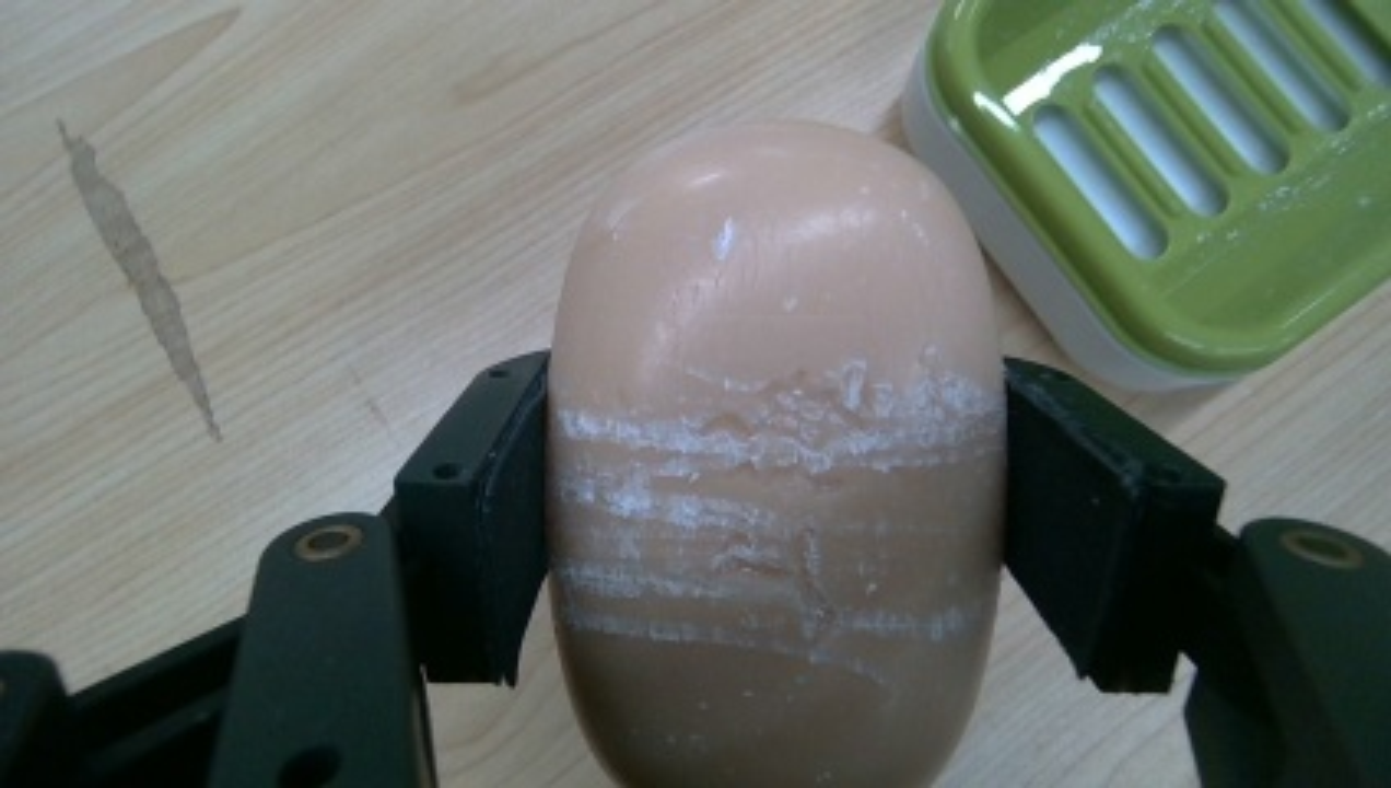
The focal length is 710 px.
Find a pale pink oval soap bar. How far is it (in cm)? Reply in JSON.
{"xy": [775, 503], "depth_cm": 7.2}
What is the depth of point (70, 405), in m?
0.169
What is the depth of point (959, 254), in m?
0.080
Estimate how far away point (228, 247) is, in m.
0.175
